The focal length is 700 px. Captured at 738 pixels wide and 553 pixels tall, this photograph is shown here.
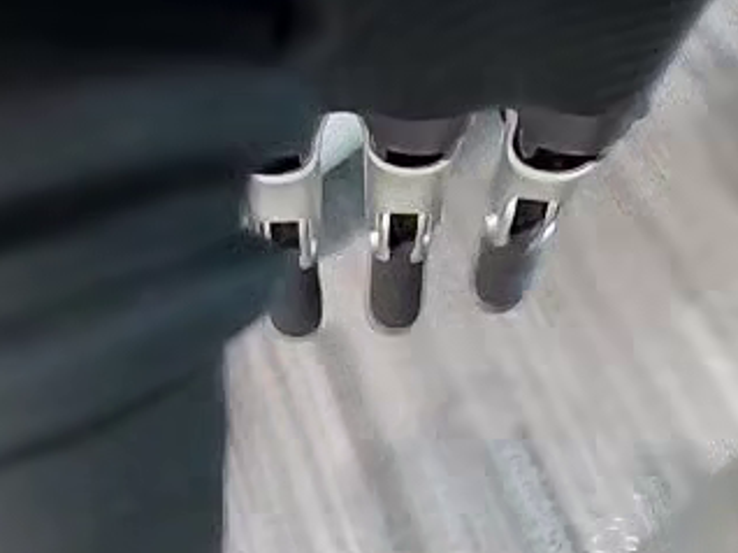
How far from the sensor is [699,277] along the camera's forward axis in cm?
54.3

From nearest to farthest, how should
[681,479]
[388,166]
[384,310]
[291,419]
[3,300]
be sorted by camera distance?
[3,300]
[388,166]
[384,310]
[681,479]
[291,419]

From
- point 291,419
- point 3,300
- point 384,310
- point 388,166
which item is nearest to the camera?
point 3,300

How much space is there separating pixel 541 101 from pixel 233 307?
4.9 cm

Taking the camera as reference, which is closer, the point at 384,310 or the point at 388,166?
the point at 388,166

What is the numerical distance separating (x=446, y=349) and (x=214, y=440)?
0.55m

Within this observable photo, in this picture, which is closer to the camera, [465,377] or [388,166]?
[388,166]

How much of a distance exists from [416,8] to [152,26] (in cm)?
3.0

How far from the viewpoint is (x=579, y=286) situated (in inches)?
22.70

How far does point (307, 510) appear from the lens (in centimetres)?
61.5

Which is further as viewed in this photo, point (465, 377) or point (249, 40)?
point (465, 377)

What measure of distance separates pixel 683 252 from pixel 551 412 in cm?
16.0

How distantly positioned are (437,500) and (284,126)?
55.0cm

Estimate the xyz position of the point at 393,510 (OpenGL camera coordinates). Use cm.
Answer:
(2.0, -20.1, -58.3)

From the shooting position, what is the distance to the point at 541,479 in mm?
542

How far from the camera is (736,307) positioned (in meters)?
0.53

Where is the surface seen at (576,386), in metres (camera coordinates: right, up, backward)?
(0.163, -0.088, -0.553)

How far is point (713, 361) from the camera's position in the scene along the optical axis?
20.52 inches

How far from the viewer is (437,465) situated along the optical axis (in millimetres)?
579

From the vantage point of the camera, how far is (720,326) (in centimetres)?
52.7

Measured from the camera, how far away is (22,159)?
0.05m

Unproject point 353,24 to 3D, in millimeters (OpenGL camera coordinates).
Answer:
(-2, 23, -68)

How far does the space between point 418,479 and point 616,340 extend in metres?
0.20
